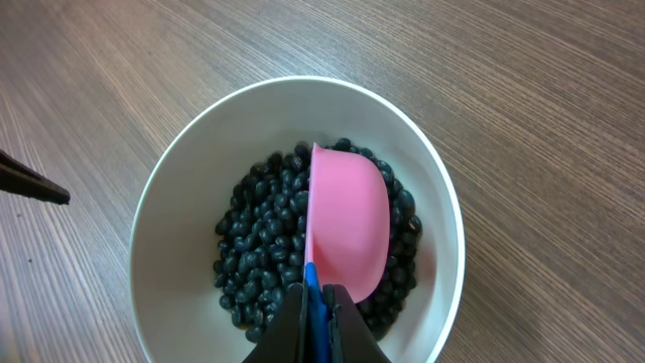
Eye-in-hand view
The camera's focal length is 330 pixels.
Which is at less depth: the spot at <204, 207> or the spot at <33, 118>? The spot at <204, 207> is the nearer one.
Let me check the distance from the spot at <153, 39> to the spot at <486, 237>. Roughly 0.395 m in a straight line.
What distance separates the spot at <411, 233> from the spot at <204, 207>? About 0.131 m apart.
Looking at this photo, what's the depth of the spot at <486, 237>? About 0.215 m from the camera.
How much is the distance from the spot at <33, 118> to the spot at <503, 291>? About 0.541 m.
Along the viewing direction, how far away is the spot at <503, 291>? Close to 0.204 m.
